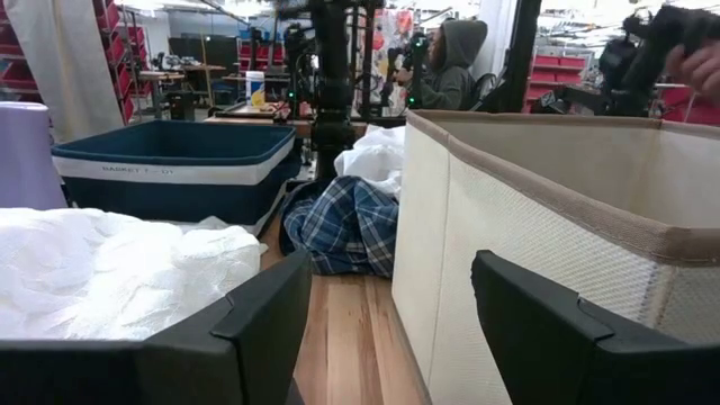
If the image were cropped to keep only x < width / 2, would the part of the dark blue bin @ (161,170) be cut out?
Options: no | yes
Answer: no
Suppose you stand behind the camera facing the same way. Which shoulder, right or left, is the dark blue bin @ (161,170) farther from?
Options: left | right
Answer: right
